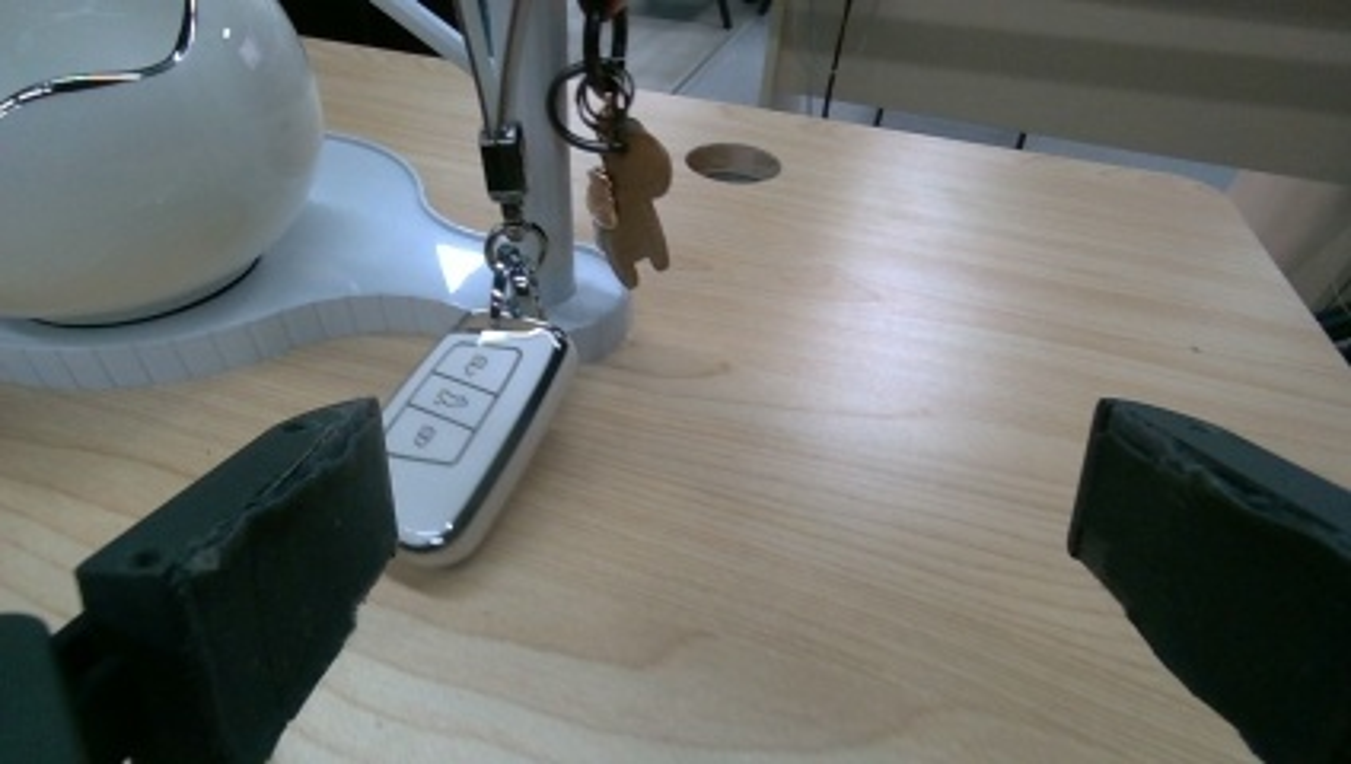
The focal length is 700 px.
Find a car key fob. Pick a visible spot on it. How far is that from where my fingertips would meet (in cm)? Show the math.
Where the fingertips would meet: at (728, 421), depth ≈ 11.2 cm
Car key fob: at (469, 409), depth ≈ 17.0 cm
Ahead = object depth - fingertip depth = 17.0 - 11.2 = 5.8 cm
Right of the fingertips ≈ -5.9 cm
Down from the fingertips ≈ 0.0 cm
Distance = √(ahead² + right² + down²) = √(5.8² + (-5.9)² + 0.0²) = 8.3 cm
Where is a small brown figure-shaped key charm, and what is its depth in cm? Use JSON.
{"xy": [635, 179], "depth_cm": 20.0}
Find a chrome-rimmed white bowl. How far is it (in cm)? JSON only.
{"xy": [160, 119], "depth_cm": 16.7}
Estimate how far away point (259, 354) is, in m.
0.22
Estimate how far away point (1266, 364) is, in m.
0.25
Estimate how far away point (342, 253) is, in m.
0.25
